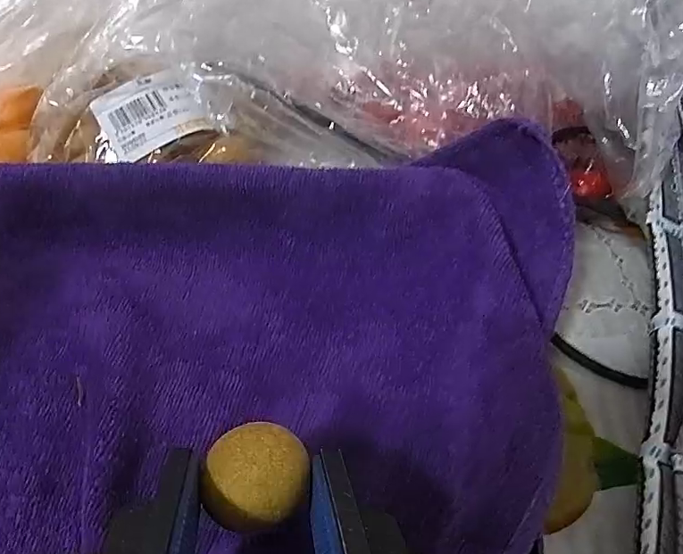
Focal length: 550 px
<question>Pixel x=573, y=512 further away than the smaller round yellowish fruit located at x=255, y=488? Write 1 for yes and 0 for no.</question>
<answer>1</answer>
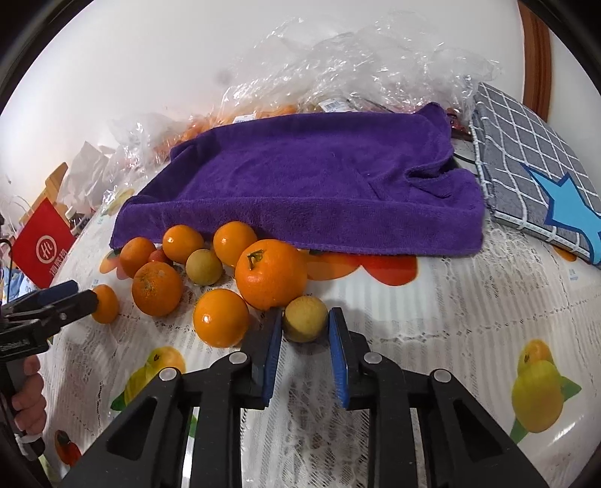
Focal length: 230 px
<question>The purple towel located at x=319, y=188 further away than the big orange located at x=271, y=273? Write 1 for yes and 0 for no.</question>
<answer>1</answer>
